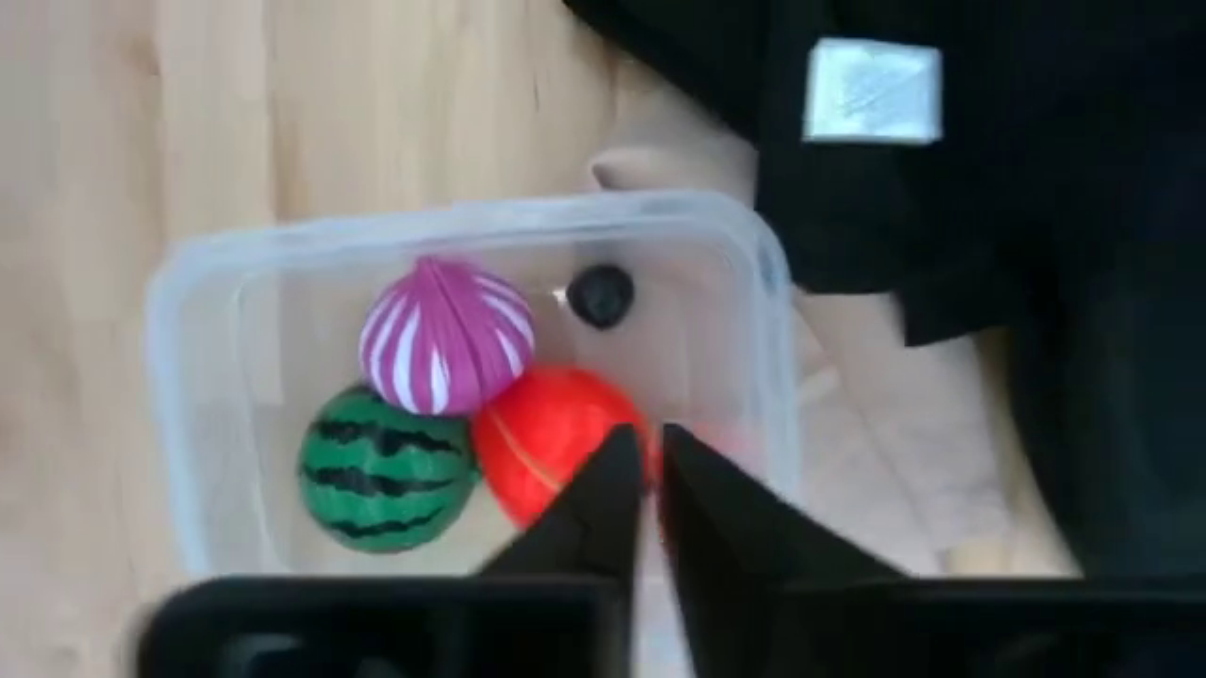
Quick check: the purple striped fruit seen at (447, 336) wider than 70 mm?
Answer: No.
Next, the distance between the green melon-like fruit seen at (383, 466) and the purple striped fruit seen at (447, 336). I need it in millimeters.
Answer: 47 mm.
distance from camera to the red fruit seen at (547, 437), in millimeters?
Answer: 187 mm.
